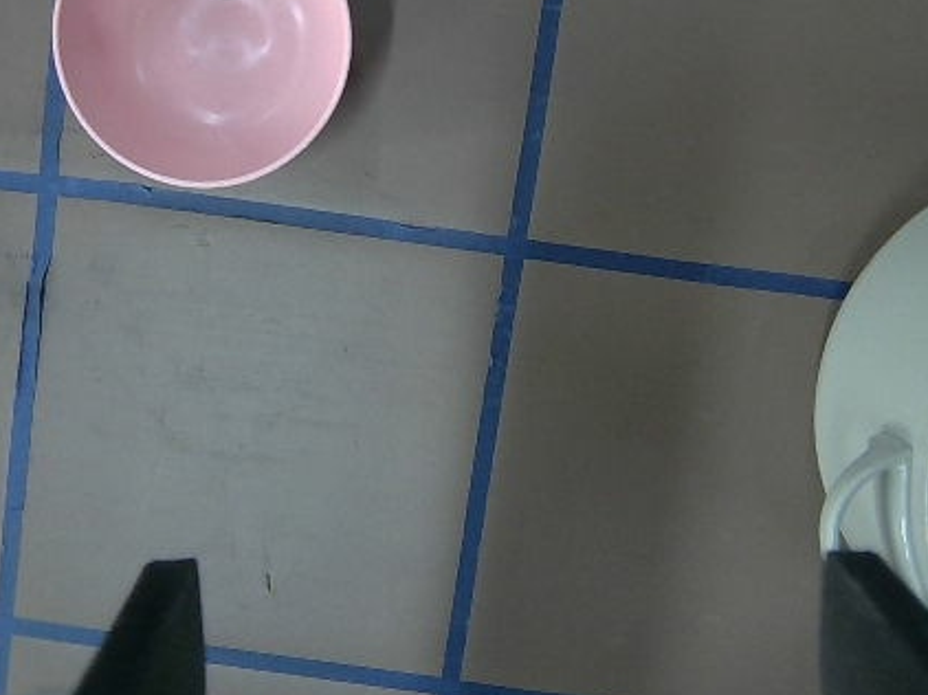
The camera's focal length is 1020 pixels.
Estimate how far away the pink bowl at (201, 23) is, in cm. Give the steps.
Physical span ≈ 13.5 cm
Edge pixels: (53, 35), (350, 35)
Span in pixels = 350 − 53 = 297 px
Depth = focal length × physical span / span in pixels = 1020 × 13.5 / 297 = 46.4 cm
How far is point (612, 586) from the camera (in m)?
0.535
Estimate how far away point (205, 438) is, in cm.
53.2
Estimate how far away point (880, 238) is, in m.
0.514
